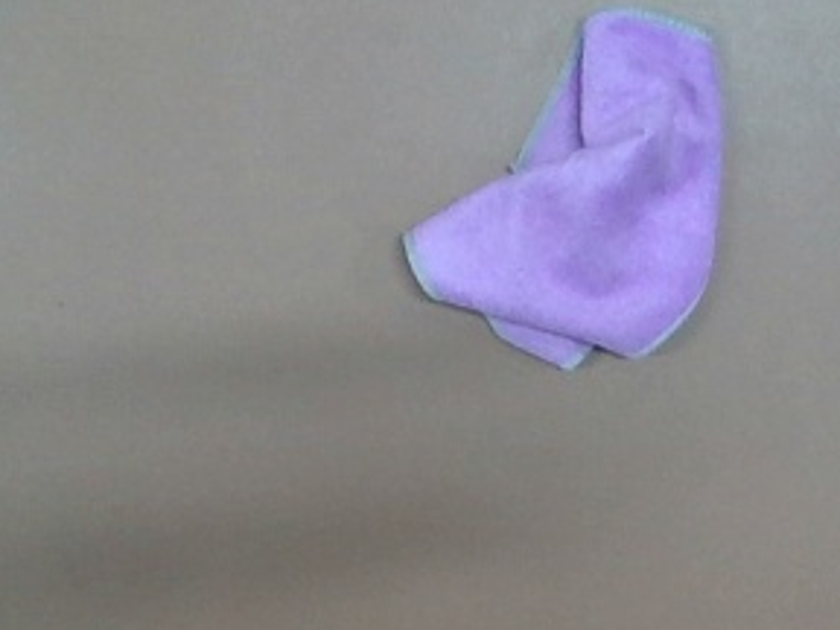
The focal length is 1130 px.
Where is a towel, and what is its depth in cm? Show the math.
Location: (584, 249)
Edge pixels: (499, 335), (716, 75)
Apparent size = √((716 - 499)² + (335 - 75)²) = 339 px
Real size ≈ 17.9 cm
Depth = focal length × real size / apparent size = 1130 × 17.9 / 339 = 59.7 cm
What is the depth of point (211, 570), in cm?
66.5
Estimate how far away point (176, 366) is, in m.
0.639
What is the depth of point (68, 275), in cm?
62.9
